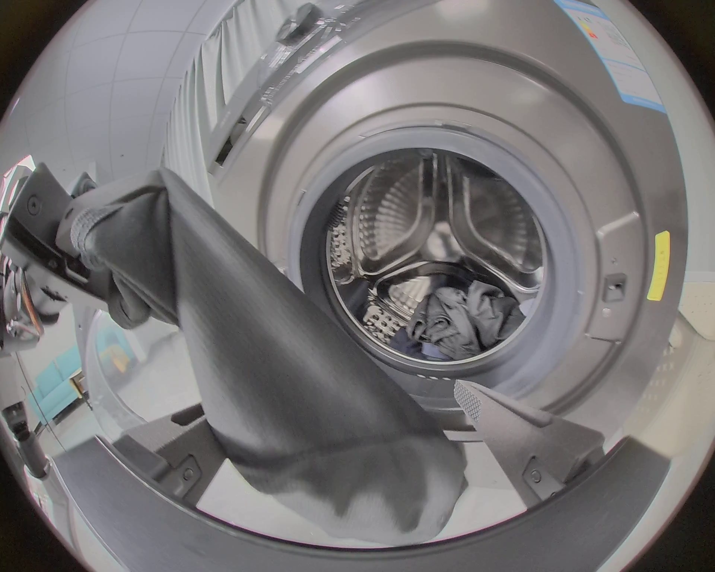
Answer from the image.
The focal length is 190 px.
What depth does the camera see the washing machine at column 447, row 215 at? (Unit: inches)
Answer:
That's 14.9 in.
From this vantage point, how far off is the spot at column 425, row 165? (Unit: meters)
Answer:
I'd say 0.375 m.
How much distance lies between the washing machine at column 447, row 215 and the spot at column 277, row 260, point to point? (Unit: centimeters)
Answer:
Around 34.8 cm, point to point.
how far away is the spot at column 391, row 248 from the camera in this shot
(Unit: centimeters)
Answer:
About 48.7 cm.
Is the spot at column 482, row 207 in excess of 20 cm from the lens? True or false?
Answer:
True.
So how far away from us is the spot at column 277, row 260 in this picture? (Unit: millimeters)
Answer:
It's roughly 288 mm from the lens.
